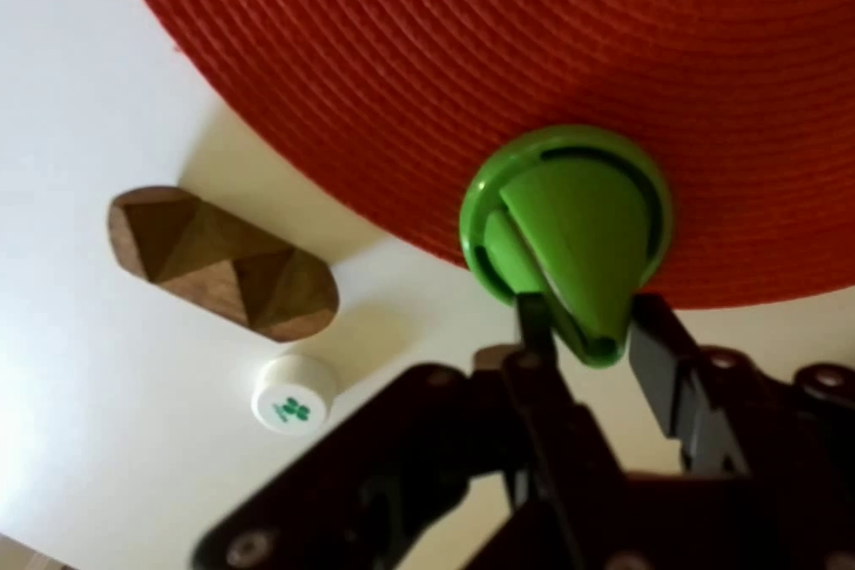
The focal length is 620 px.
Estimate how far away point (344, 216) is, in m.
0.21
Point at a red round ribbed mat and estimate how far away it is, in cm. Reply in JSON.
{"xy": [345, 54], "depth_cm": 18.5}
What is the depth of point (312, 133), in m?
0.20
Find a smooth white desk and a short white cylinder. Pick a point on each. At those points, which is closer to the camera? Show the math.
Smooth white desk: pixel (40, 131), depth ≈ 19.5 cm
Short white cylinder: pixel (291, 387), depth ≈ 23.6 cm
Comparison: 19.5 < 23.6
Closer to the camera: smooth white desk
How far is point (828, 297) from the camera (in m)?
0.24
